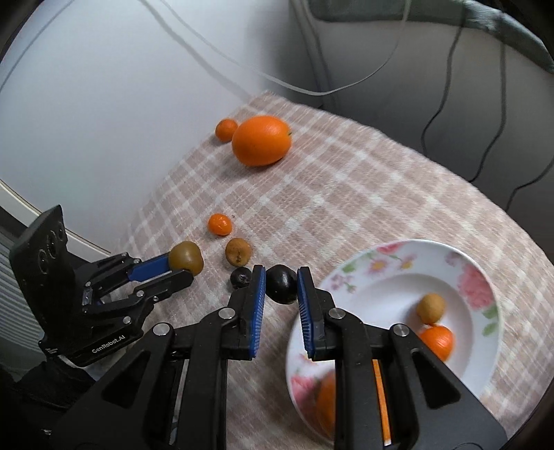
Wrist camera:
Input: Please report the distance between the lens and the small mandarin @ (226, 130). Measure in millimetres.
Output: The depth is 312 mm.
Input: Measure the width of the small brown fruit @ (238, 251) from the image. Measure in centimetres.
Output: It measures about 2.8 cm.
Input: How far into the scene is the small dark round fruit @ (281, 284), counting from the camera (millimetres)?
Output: Maybe 115 mm.
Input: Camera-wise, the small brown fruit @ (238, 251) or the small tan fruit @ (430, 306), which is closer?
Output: The small tan fruit is closest.
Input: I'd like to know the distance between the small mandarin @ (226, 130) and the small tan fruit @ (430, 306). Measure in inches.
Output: roughly 13.5 in
